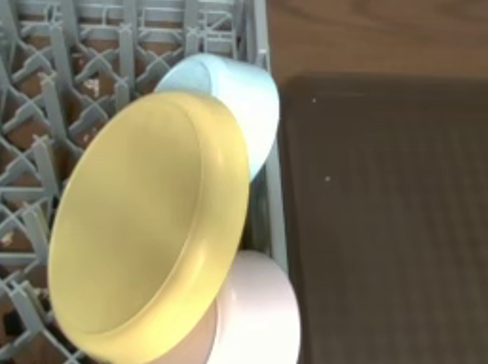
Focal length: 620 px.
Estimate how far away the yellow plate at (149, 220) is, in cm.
36.4
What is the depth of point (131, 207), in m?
0.378
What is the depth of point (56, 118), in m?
0.485
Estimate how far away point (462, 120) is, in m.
0.598
